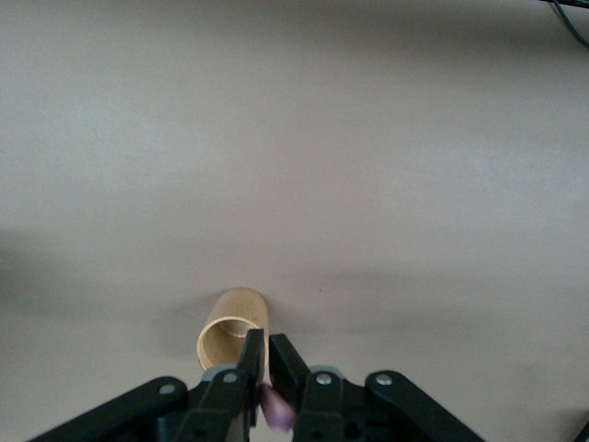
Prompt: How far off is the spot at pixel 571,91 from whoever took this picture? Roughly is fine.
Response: Roughly 0.54 m from the viewpoint.

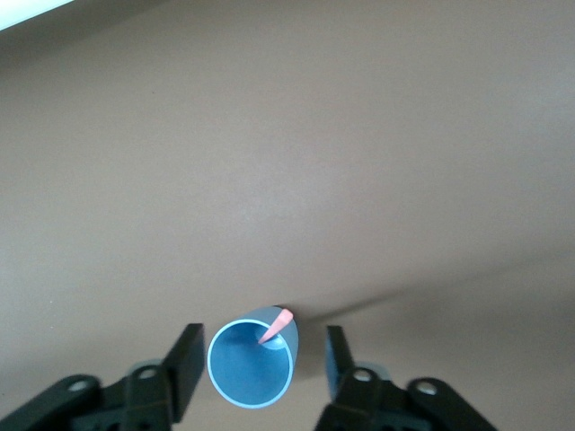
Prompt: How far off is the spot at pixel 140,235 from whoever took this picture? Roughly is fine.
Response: Roughly 0.44 m from the viewpoint.

